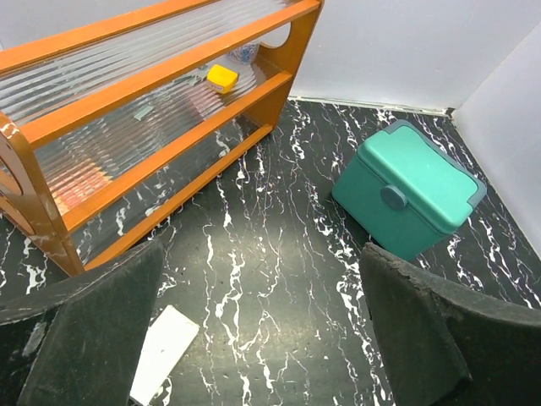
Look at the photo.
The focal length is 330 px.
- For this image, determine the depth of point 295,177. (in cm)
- The depth is 69.4 centimeters.
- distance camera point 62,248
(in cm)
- 36.4 centimeters or so.
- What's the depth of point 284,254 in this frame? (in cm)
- Around 58.5 centimeters.
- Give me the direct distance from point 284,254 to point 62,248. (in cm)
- About 34.2 centimeters.
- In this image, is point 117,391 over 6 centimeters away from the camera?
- Yes.
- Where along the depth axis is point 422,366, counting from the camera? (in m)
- 0.090 meters, roughly.
